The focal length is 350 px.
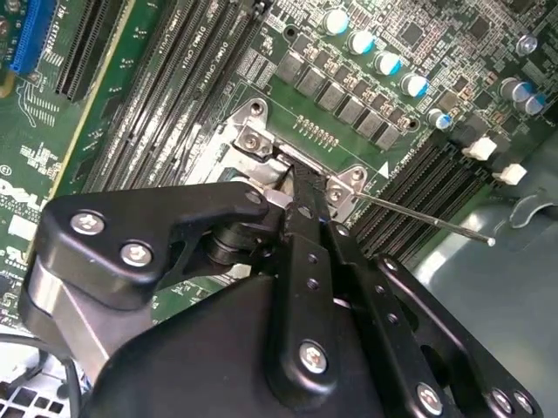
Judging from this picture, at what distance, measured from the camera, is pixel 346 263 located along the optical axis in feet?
0.357

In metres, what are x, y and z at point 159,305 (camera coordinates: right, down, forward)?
(-0.069, 0.058, 0.201)

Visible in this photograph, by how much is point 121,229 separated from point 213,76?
9.0 centimetres

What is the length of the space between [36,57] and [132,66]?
4.2cm

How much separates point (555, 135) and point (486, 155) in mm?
46

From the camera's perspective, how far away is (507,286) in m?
0.146

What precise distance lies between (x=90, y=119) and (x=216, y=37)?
0.188 ft

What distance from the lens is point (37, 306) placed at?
7.5cm

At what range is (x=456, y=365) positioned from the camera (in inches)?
3.78

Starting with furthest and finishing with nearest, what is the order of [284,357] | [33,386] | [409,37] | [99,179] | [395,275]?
[33,386]
[99,179]
[409,37]
[395,275]
[284,357]

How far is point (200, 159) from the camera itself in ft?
0.520

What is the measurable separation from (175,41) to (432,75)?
0.350 feet

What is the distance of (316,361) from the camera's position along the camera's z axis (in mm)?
64

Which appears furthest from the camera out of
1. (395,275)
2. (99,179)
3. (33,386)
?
(33,386)

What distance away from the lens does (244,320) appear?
7.4 centimetres

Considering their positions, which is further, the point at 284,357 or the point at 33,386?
the point at 33,386

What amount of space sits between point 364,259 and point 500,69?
104 mm

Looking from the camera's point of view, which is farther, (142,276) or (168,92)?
(168,92)

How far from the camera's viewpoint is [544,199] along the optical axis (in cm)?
14.8

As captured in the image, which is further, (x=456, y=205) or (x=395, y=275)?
(x=456, y=205)

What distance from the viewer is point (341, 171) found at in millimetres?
164

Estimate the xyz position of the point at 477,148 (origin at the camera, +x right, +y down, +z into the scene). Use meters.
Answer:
(0.083, -0.024, 0.142)

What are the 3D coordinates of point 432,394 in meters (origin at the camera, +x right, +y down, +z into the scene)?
(0.031, 0.038, 0.068)
